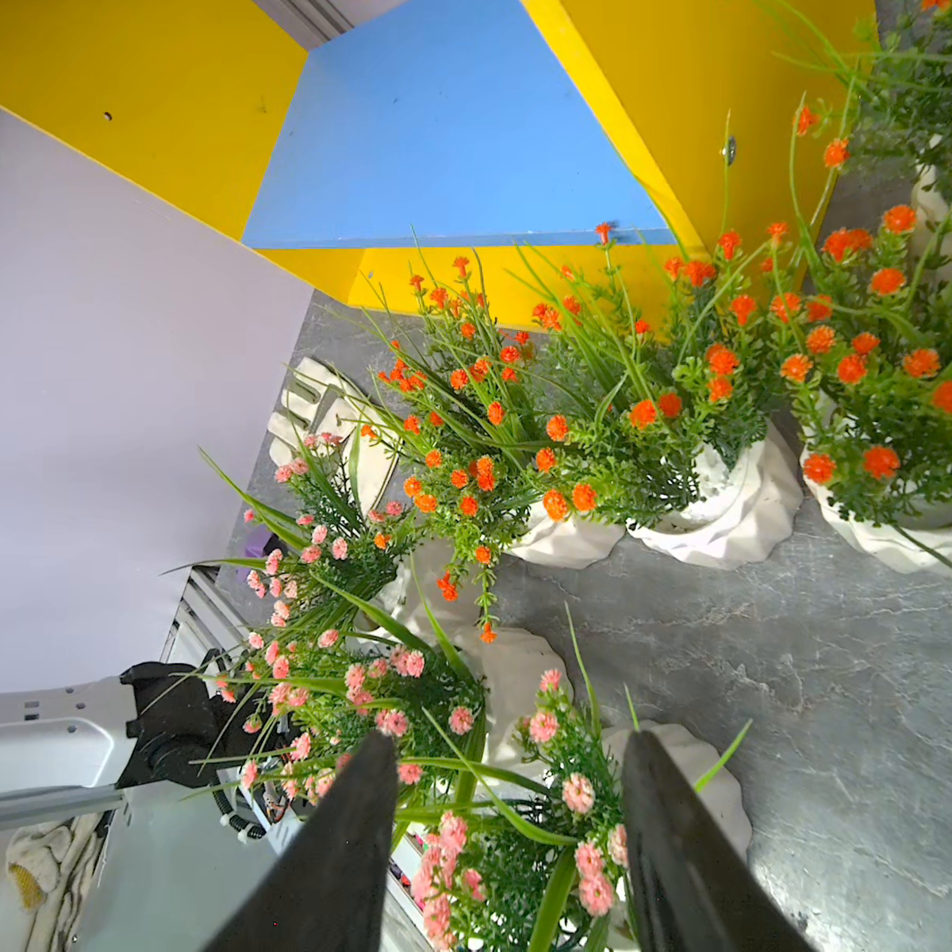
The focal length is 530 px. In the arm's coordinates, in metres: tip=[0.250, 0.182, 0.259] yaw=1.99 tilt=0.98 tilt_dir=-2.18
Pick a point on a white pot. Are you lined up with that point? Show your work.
White pot: at (724, 530)
Going straight down, the gripper lands at: (794, 699)
Error right in the image ≈ -0.004 m
Error up in the image ≈ 0.071 m
Image right, in the arm's axes = (cos(yaw), sin(yaw)) = (cos(1.99), sin(1.99)) = (-0.407, 0.913)
Image up, in the arm's axes = (-sin(yaw), cos(yaw)) = (-0.913, -0.407)
Move = error right · image right + error up · image up = -0.004 · (-0.407, 0.913) + 0.071 · (-0.913, -0.407) = (-0.063, -0.033) m
Goal = tip + move = (0.250, 0.182) + (-0.063, -0.033) = (0.187, 0.149) m
Distance to move = √((-0.063)² + (-0.033)²) = 0.071 m
Lined up (within 0.02 m)? 0.071 ≥ 0.02, so no
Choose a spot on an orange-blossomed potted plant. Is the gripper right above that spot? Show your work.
Orange-blossomed potted plant: at (666, 454)
Going straight down, the gripper lands at: (794, 699)
Error right in the image ≈ -0.007 m
Error up in the image ≈ 0.088 m
Image right, in the arm's axes = (cos(yaw), sin(yaw)) = (cos(1.99), sin(1.99)) = (-0.407, 0.913)
Image up, in the arm's axes = (-sin(yaw), cos(yaw)) = (-0.913, -0.407)
Move = error right · image right + error up · image up = -0.007 · (-0.407, 0.913) + 0.088 · (-0.913, -0.407) = (-0.077, -0.042) m
Goal = tip + move = (0.250, 0.182) + (-0.077, -0.042) = (0.173, 0.140) m
Distance to move = √((-0.077)² + (-0.042)²) = 0.088 m
Lined up (within 0.02 m)? 0.088 ≥ 0.02, so no
